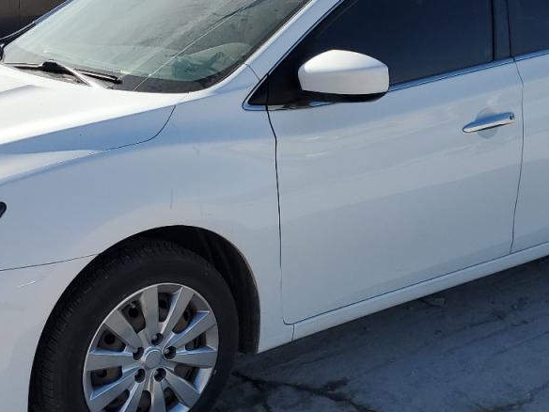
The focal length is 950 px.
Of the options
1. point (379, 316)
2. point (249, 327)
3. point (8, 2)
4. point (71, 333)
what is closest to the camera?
point (71, 333)

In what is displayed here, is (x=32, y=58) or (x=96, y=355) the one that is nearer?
(x=96, y=355)

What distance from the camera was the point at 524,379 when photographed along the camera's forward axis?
384 centimetres

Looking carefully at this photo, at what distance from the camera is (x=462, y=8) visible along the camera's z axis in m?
3.88

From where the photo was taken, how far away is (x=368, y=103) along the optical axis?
137 inches

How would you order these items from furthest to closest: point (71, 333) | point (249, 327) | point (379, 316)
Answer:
point (379, 316) → point (249, 327) → point (71, 333)

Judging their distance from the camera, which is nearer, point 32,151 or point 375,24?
point 32,151

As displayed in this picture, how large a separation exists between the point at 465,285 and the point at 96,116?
2407mm

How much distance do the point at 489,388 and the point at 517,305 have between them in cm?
90

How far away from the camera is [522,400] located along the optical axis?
3.68 metres

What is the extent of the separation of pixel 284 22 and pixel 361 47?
0.32 meters

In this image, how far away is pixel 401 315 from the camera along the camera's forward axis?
4.42 meters

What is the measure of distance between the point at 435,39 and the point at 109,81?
1291 millimetres

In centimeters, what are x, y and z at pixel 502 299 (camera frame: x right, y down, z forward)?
(110, 45, 463)

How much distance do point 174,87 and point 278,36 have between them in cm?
41

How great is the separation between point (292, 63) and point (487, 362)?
61.1 inches

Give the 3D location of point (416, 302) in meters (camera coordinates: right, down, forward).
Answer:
(0.68, 0.46, 4.57)

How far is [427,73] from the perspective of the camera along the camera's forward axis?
12.1 feet

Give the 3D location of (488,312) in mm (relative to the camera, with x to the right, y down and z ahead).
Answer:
(996, 497, 4474)

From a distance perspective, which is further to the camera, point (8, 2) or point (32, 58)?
point (8, 2)

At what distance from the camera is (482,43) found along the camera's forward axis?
3.89 meters

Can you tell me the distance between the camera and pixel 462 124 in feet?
12.2

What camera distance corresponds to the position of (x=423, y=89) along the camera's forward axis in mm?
3641
